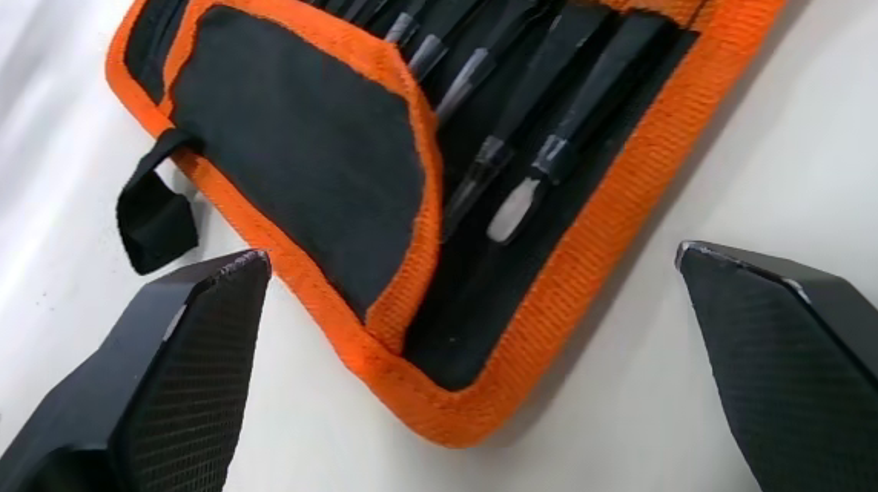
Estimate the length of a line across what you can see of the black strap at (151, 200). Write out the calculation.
True size ≈ 1.9 cm
Edge pixels: (119, 200), (188, 202)
Apparent size = √((188 - 119)² + (202 - 200)²) = 69 px
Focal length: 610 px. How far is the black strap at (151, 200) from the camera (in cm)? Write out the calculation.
Distance = focal length × true size / apparent size = 610 × 1.9 / 69 = 16.8 cm
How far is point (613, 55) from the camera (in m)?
0.11
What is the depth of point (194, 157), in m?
0.18
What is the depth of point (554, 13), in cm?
12.2
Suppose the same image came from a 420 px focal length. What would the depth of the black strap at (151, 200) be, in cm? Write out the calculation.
Distance = focal length × true size / apparent size = 420 × 1.9 / 69 = 11.6 cm
